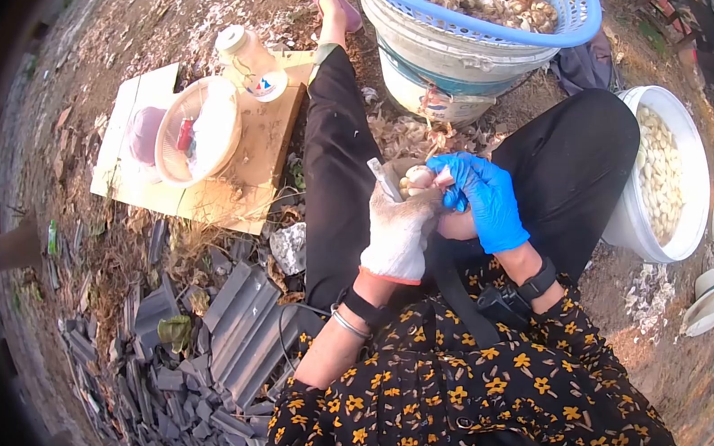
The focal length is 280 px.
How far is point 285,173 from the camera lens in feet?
2.146

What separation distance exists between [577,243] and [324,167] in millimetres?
402

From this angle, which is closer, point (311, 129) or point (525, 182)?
point (525, 182)

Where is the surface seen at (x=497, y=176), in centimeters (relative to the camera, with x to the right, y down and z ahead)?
(14.7, -5.0, 26.1)

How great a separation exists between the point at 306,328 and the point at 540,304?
13.08 inches

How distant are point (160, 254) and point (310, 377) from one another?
2.260 ft

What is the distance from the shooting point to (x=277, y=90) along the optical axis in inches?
24.55

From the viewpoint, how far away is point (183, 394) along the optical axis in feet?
1.813

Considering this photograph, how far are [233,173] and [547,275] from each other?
70.2 centimetres

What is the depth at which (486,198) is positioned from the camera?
257 mm

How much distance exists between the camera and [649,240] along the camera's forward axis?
22.1 centimetres

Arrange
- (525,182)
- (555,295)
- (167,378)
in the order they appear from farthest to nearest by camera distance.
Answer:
(167,378)
(525,182)
(555,295)

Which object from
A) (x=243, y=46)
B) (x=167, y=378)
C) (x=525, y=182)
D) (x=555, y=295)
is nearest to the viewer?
(x=555, y=295)

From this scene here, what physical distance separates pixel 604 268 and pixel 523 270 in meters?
0.628

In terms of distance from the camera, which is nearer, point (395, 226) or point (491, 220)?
point (491, 220)

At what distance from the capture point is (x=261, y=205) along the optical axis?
612 mm

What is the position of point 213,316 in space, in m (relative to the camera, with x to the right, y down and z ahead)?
(-0.376, 0.229, 0.603)

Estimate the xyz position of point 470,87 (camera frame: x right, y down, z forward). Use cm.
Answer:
(16.8, -21.3, 36.1)

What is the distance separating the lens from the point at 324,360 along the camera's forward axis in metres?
0.308

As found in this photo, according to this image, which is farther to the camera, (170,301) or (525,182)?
(170,301)

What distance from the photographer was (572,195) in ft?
0.826

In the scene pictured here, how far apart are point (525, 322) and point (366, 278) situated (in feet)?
0.666

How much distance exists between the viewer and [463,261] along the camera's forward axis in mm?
346
